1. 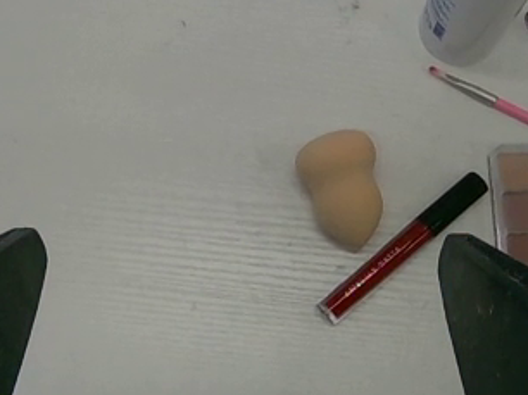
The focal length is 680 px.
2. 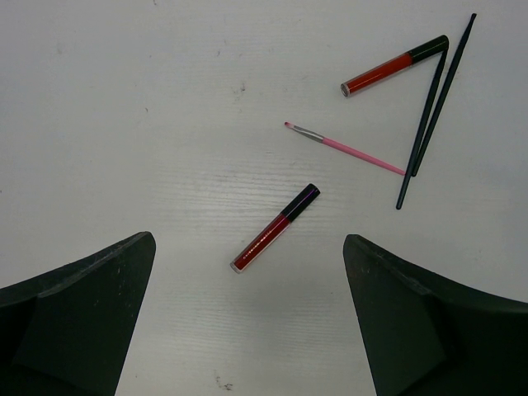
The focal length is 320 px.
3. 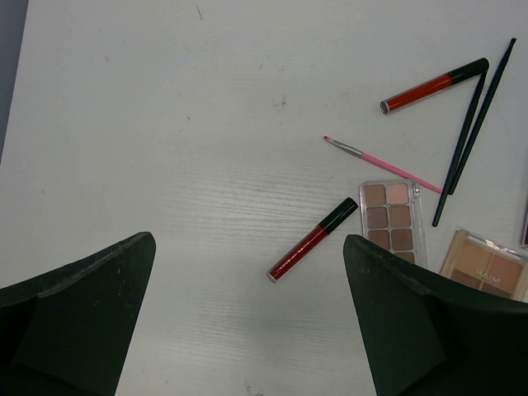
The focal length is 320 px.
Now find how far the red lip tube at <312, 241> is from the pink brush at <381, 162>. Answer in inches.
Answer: They're about 3.9 inches apart.
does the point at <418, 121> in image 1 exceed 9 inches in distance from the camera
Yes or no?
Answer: yes
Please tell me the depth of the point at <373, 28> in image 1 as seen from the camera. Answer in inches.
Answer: The point at <373, 28> in image 1 sits about 14.4 inches away.
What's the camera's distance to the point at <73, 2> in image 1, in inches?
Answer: Close to 14.8 inches.
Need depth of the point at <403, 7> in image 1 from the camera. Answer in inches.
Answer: That's 14.5 inches.
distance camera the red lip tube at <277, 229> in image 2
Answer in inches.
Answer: The camera is 11.2 inches from the red lip tube at <277, 229> in image 2.
